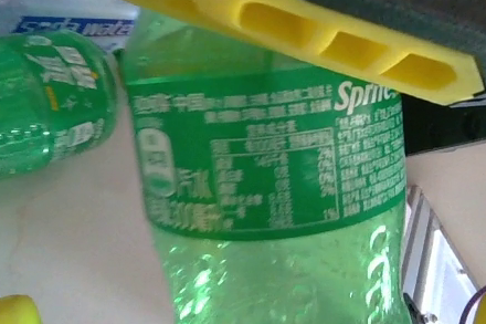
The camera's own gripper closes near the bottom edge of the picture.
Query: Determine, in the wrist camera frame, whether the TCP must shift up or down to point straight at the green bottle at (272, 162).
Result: up
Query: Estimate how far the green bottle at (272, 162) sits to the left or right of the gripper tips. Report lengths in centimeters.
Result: right by 0.2
